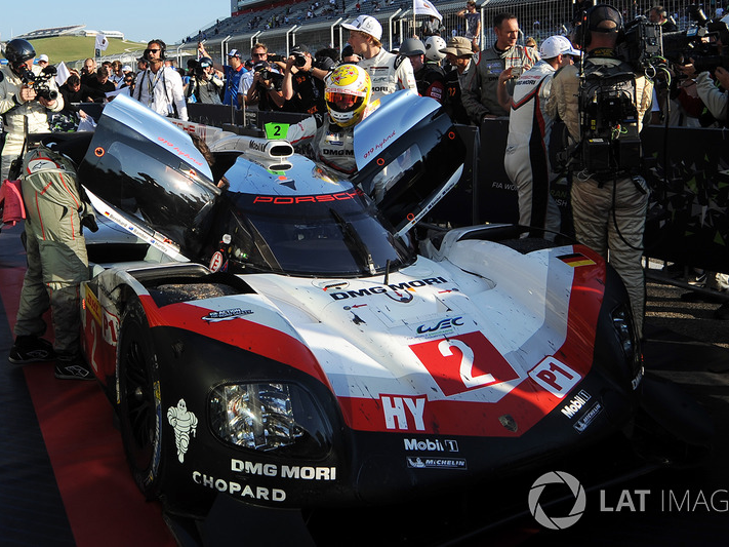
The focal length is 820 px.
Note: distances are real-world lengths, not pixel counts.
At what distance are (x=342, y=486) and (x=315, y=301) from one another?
3.61 ft

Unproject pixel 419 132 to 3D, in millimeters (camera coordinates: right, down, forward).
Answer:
(347, -882, 5171)

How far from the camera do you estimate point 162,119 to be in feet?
16.0

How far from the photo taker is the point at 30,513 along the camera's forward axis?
332 centimetres

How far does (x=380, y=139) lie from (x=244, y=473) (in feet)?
9.20

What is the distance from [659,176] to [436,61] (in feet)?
14.5

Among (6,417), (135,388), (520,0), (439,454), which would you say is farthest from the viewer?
(520,0)

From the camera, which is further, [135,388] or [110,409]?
[110,409]

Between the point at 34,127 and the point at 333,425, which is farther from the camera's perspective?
the point at 34,127

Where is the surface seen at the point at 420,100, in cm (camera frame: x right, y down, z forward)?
(37, -113, 537)

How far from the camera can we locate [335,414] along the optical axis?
288 centimetres

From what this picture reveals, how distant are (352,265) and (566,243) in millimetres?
1135

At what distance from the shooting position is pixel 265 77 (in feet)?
36.1

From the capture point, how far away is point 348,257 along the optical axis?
13.3 ft

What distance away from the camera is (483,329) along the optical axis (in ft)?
11.6

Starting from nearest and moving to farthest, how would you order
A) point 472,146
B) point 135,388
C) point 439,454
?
point 439,454 → point 135,388 → point 472,146

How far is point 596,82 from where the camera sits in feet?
15.6

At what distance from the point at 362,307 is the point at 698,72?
12.0 feet

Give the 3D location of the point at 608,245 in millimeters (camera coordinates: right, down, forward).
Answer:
(1506, -171, 5081)

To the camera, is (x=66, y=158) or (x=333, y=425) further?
(x=66, y=158)

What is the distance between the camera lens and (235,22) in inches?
1649

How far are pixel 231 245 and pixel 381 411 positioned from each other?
1.53 meters

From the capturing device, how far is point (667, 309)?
6184 millimetres
